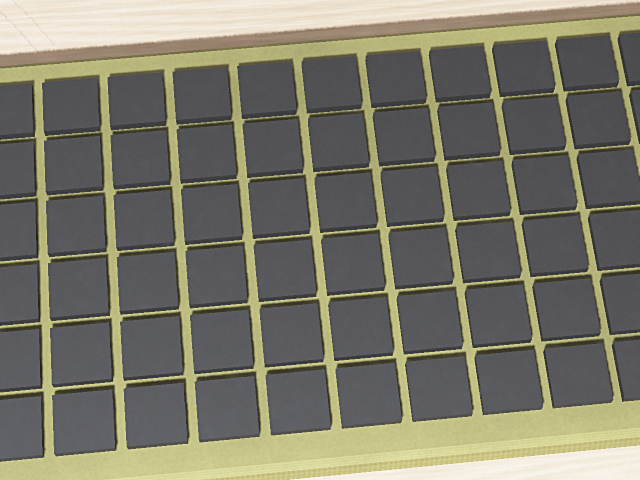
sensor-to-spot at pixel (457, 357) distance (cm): 39.0
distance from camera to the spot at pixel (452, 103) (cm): 42.3
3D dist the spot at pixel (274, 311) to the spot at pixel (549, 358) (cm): 7.6
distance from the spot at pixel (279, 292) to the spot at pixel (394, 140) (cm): 5.7
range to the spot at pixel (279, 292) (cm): 39.7
